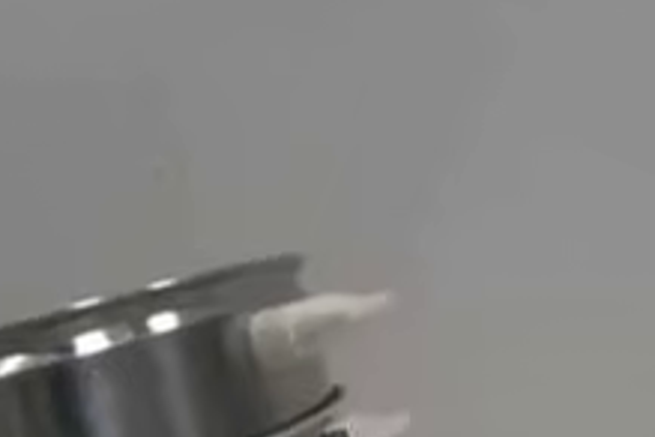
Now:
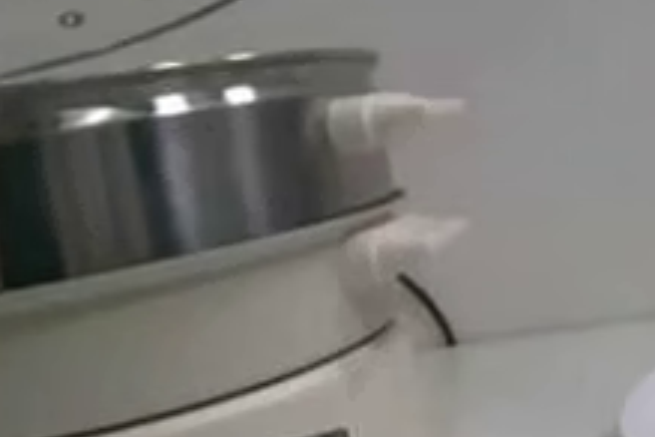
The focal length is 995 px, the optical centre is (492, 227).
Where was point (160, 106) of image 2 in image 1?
[79, 345]
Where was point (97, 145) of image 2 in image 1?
[15, 394]
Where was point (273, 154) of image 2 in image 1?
[200, 378]
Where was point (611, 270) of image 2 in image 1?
[568, 433]
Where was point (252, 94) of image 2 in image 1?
[176, 319]
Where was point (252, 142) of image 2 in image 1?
[179, 368]
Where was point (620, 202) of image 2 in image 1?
[569, 362]
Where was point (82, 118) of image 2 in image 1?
out of view
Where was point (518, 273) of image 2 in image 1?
out of view
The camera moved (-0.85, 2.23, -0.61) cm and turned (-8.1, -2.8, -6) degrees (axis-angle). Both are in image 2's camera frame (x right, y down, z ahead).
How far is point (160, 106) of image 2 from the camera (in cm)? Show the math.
Same point in image 1: (79, 345)
Lens distortion: small
Without the rotation = (79, 345) rotated by (8.1, 2.8, 6) degrees = (134, 163)
Disparity in y = 163 - 106 = 57 px
Pixels from centre = 163 - 227 = -64 px
Depth = (focal length × move down - pixels from centre × move ahead) / disparity = (995 × 2.23 - (-64) × (-0.61)) / 57 = (2218.85 - 39.04) / 57 = 2179.81 / 57 = 38.2 cm
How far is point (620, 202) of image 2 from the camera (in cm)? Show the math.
Same point in image 1: (569, 362)
Lens distortion: small
Without the rotation = (569, 362) rotated by (8.1, 2.8, 6) degrees = (610, 231)
Disparity in y = 231 - 202 = 29 px
Pixels from centre = 231 - 227 = 4 px
Depth = (focal length × move down - pixels from centre × move ahead) / disparity = (995 × 2.23 - 4 × (-0.61)) / 29 = (2218.85 - (-2.44)) / 29 = 2221.29 / 29 = 76.6 cm
